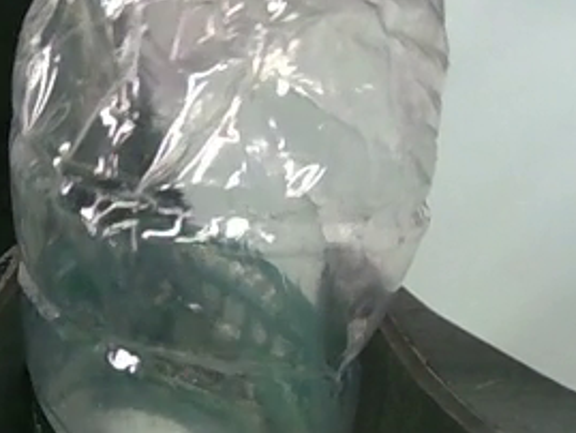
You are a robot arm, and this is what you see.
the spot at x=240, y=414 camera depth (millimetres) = 106
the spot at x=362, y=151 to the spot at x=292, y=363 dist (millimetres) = 27
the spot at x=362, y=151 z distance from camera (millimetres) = 100
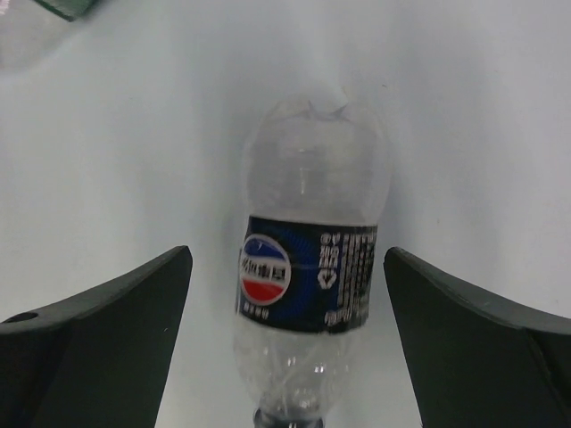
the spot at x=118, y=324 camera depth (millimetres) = 88
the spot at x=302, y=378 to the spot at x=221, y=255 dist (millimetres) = 84
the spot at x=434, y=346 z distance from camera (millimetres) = 99
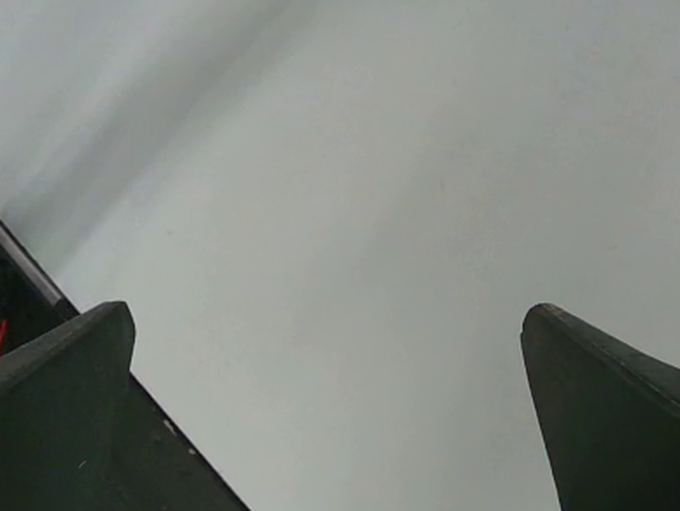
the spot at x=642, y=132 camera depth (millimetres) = 442
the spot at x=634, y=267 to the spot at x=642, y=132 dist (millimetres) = 92
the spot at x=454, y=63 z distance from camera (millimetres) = 499
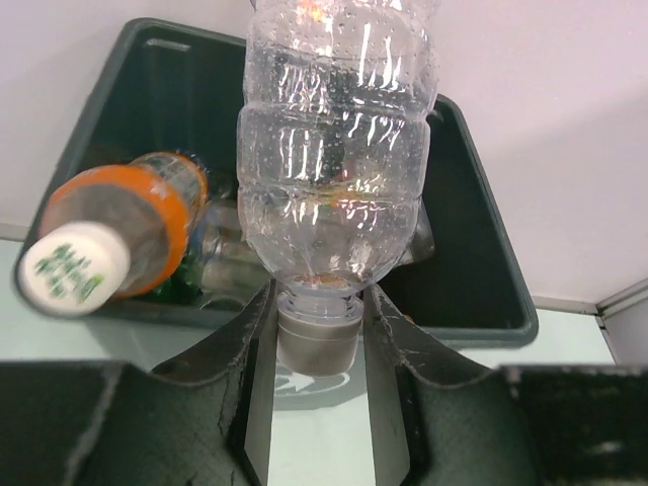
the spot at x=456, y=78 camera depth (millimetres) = 396
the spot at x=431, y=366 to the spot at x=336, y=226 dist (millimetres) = 57
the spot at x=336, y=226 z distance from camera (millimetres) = 120
